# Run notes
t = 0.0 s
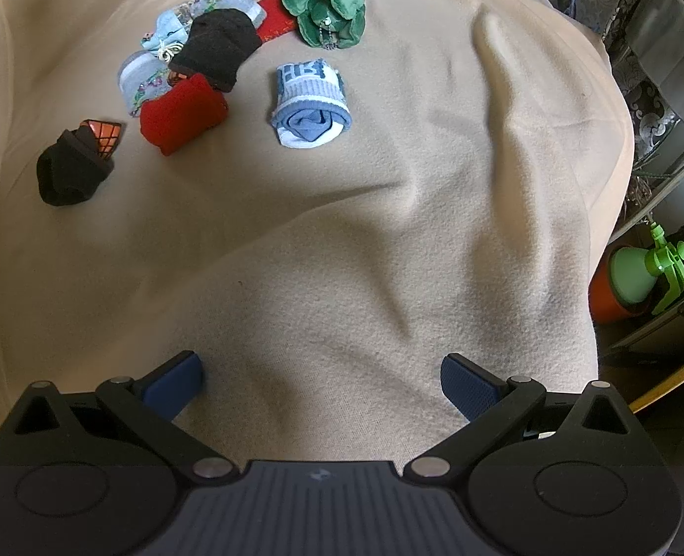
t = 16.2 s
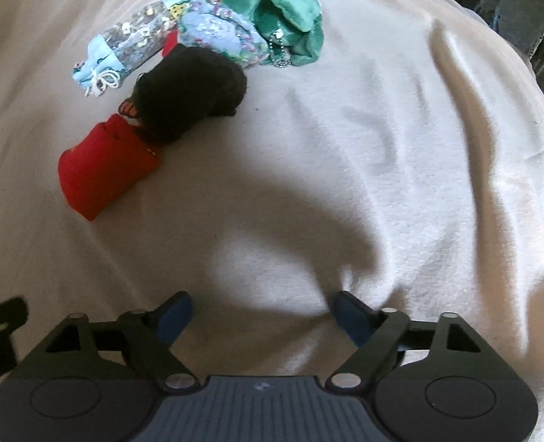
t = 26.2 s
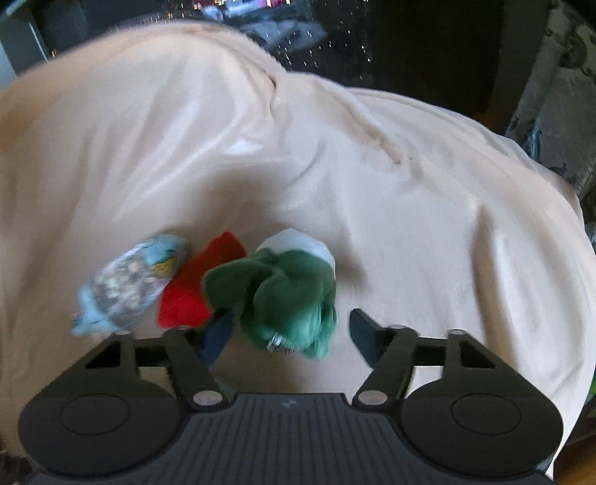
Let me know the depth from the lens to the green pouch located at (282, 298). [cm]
Around 12.0 cm.

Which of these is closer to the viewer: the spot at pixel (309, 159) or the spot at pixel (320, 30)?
Should be the spot at pixel (309, 159).

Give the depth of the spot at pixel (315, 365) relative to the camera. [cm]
About 17.8 cm from the camera.

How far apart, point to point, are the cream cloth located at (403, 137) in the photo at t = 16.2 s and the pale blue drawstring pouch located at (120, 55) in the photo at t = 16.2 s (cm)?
It's about 23.4 cm.

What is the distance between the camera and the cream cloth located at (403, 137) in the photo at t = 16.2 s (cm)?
It's about 17.2 cm away.

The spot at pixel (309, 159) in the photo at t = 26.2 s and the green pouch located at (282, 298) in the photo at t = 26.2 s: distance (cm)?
They're about 20.1 cm apart.

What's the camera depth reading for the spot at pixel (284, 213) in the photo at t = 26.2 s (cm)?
25.1 cm or so.

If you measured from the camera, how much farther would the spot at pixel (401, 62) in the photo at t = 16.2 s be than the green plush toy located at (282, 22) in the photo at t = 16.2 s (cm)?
By about 4.2 cm.

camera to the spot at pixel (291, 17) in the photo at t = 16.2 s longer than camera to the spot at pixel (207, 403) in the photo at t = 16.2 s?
Yes

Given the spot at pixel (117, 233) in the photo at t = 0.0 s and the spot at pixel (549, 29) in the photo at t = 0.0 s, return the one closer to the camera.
It's the spot at pixel (117, 233) in the photo at t = 0.0 s.

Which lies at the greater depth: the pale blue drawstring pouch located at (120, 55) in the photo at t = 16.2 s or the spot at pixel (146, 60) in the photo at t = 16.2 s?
The spot at pixel (146, 60) in the photo at t = 16.2 s sits farther back.

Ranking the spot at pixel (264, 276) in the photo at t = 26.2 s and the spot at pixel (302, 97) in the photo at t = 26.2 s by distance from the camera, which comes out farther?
The spot at pixel (302, 97) in the photo at t = 26.2 s, I'd say.

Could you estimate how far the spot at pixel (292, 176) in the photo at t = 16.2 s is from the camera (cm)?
Around 16.6 cm.

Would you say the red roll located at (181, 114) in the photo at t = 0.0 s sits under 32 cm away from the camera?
Yes

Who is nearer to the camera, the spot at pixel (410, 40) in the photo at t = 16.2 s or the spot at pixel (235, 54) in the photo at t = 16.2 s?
Closer: the spot at pixel (235, 54) in the photo at t = 16.2 s

